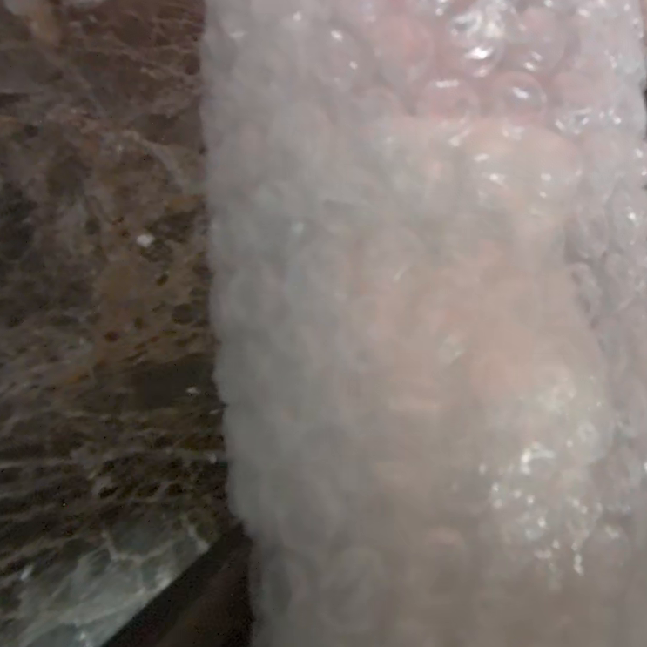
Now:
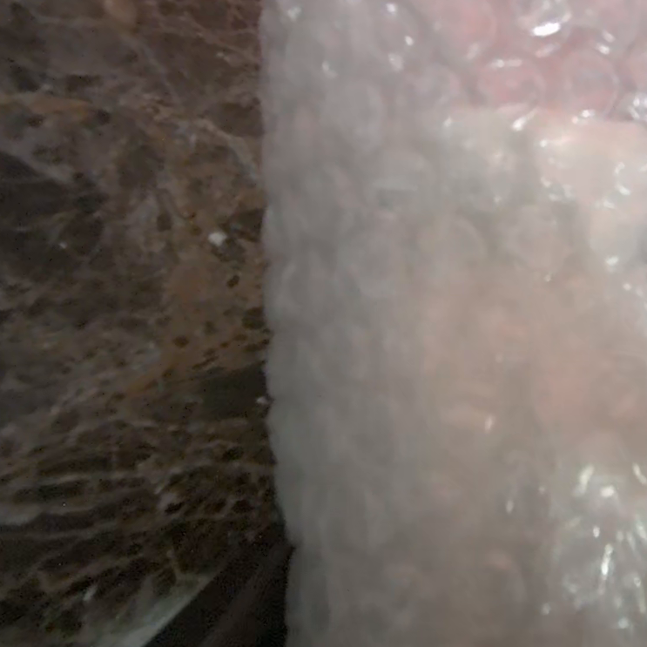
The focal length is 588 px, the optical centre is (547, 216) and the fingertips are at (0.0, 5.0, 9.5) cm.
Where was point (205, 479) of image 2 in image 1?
[138, 464]
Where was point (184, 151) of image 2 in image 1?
[110, 160]
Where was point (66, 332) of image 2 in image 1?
out of view
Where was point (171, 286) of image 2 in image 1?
[100, 285]
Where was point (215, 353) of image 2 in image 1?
[145, 346]
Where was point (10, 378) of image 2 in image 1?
out of view
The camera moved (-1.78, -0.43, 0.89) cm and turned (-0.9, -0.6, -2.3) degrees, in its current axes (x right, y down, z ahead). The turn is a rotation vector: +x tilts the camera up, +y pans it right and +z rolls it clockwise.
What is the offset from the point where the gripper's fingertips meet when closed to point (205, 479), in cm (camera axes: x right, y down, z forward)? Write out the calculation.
Same point in image 1: (138, 464)
Lens distortion: small
Without the rotation = (138, 464) rotated by (0.9, 0.6, 2.3) degrees = (140, 435)
Parallax in x = 140 - 205 = -65 px
Pixels from centre = 140 - 547 = -407 px
Depth = (focal length * move right - pixels from centre * move ahead) / parallax = (588 * (-1.78) - (-407) * 0.89) / (-65) = (-1046.64 - (-362.23)) / (-65) = -684.41 / (-65) = 10.5 cm
Right of the camera: about -6.1 cm
Down from the camera: about 4.5 cm
From the fingertips = (right, down, depth) - fingertips = (-6.1, 4.5, 10.5) - (0.0, 5.0, 9.5) = (-6.1, -0.5, 1.0) cm
Is that point where the fingertips would close? no
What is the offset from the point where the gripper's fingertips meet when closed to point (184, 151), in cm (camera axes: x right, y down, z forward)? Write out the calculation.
Same point in image 1: (110, 160)
Lens distortion: small
Without the rotation = (110, 160) rotated by (0.9, 0.6, 2.3) degrees = (121, 134)
Parallax in x = 121 - 184 = -63 px
Pixels from centre = 121 - 547 = -426 px
Depth = (focal length * move right - pixels from centre * move ahead) / parallax = (588 * (-1.78) - (-426) * 0.89) / (-63) = (-1046.64 - (-379.14)) / (-63) = -667.5 / (-63) = 10.6 cm
Right of the camera = (x - centre x) * depth / focal length = (184 - 547) * 10.6 / 588 = -6.5 cm
Down from the camera = (y - centre y) * depth / focal length = (151 - 216) * 10.6 / 588 = -1.2 cm
From the fingertips = (right, down, depth) - fingertips = (-6.5, -1.2, 10.6) - (0.0, 5.0, 9.5) = (-6.5, -6.2, 1.1) cm
Is that point where the fingertips would close? no
